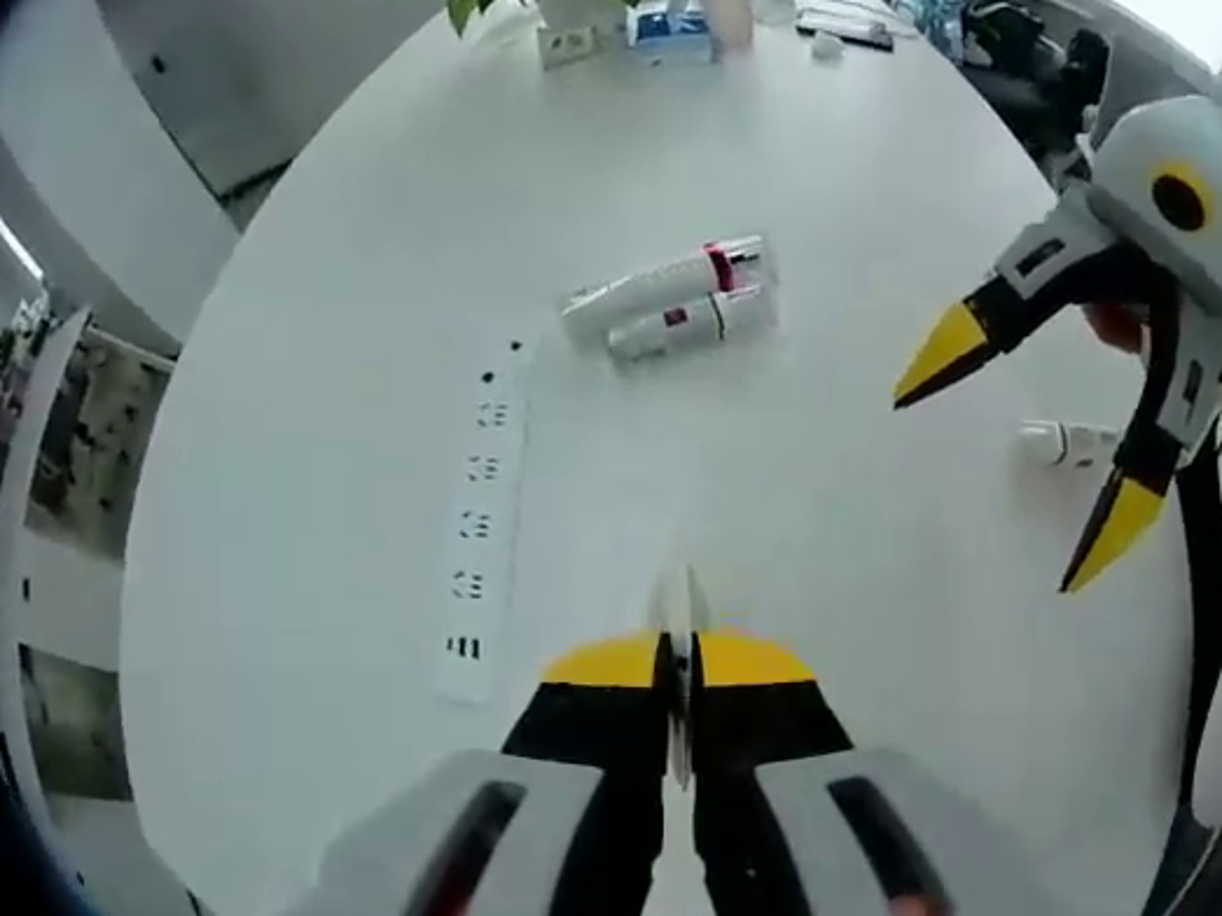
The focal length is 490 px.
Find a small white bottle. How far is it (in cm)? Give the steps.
Position in the image: (709, 321)
Opposite edges: (608, 349), (770, 303)
Span in the image = sqrt((770 - 608)**2 + (349 - 303)**2) = 168 px
Real span ~ 12.7 cm
Depth = focal length * real span / span in the image = 490 * 12.7 / 168 = 37.0 cm
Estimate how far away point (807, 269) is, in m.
0.384
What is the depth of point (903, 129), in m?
0.476
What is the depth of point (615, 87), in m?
0.557
